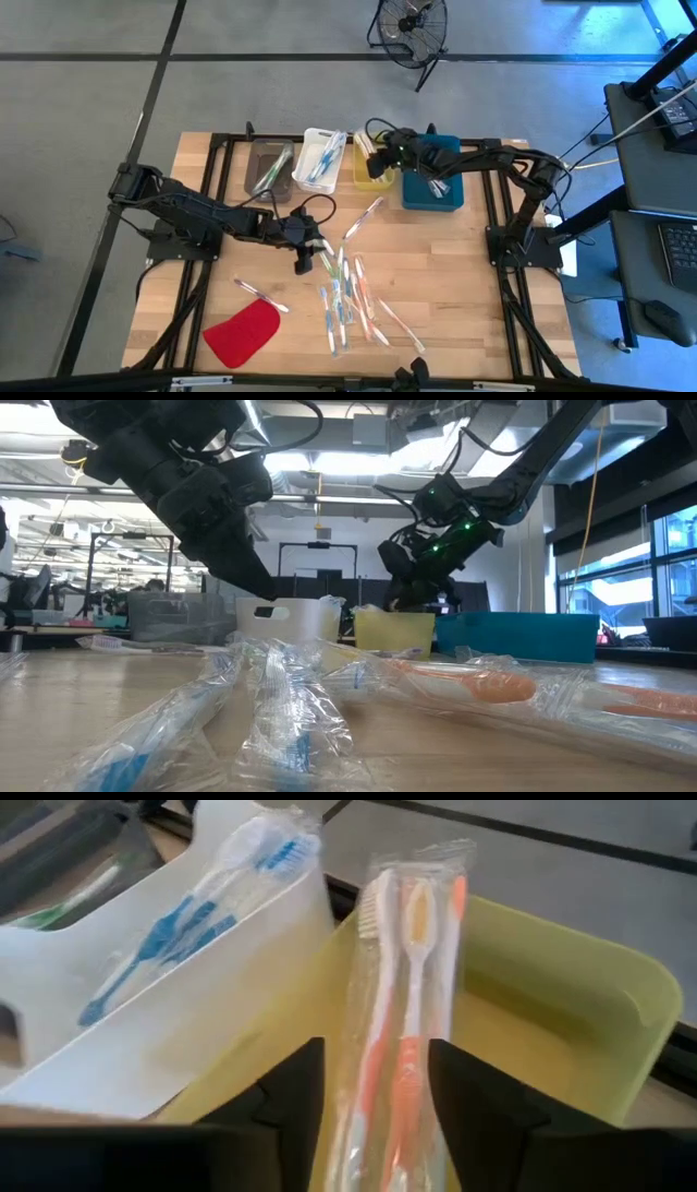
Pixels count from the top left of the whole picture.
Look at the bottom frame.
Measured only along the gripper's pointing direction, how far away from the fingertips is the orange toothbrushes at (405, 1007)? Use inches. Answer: 1.5 in in the pointing direction.
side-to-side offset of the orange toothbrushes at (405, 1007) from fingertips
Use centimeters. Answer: Roughly 1.4 cm to the right.
